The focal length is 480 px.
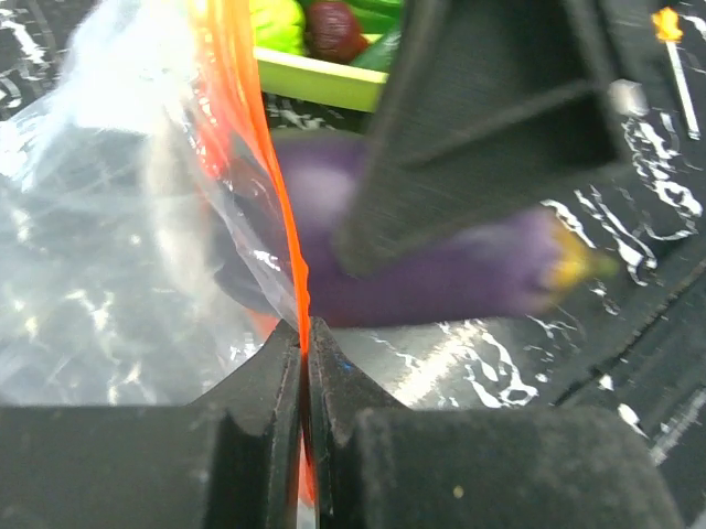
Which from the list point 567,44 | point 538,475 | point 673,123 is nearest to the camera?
point 538,475

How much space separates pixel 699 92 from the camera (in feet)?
1.557

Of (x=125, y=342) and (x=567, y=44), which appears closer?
(x=567, y=44)

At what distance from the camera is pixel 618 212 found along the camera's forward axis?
1.406 ft

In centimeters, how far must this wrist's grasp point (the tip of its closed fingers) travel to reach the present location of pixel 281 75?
24.6

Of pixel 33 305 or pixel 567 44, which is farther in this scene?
pixel 33 305

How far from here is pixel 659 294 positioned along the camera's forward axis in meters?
0.418

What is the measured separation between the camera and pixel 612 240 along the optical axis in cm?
42.1

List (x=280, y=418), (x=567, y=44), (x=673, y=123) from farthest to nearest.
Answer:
(x=673, y=123), (x=567, y=44), (x=280, y=418)

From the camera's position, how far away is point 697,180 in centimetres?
45.2

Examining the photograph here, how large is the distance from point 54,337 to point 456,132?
1.024 feet

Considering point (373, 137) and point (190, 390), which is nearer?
point (373, 137)

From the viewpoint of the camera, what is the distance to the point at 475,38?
0.121 m

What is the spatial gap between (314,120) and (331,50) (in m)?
0.055

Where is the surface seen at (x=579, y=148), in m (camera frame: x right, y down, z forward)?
(0.057, -0.029, 0.126)

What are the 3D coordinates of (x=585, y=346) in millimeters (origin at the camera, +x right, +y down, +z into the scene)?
(184, 66, 395)

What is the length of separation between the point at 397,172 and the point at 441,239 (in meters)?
0.023

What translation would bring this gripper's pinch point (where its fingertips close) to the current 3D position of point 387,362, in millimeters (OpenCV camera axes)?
(41, 54, 213)

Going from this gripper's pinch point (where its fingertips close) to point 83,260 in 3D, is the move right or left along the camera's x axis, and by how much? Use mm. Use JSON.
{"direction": "left", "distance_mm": 173}

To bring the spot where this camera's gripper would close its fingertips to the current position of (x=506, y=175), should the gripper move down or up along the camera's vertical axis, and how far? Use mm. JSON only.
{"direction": "up", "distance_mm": 43}

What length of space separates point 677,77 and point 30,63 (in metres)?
0.573

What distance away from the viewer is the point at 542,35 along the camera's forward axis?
0.119m

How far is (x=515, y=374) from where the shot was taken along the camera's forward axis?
0.378m

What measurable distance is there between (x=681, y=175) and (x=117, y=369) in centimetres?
49.9

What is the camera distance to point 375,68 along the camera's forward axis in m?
0.388

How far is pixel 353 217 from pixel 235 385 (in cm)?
6.7

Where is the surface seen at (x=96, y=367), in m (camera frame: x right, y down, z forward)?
(-0.179, 0.072, 0.317)
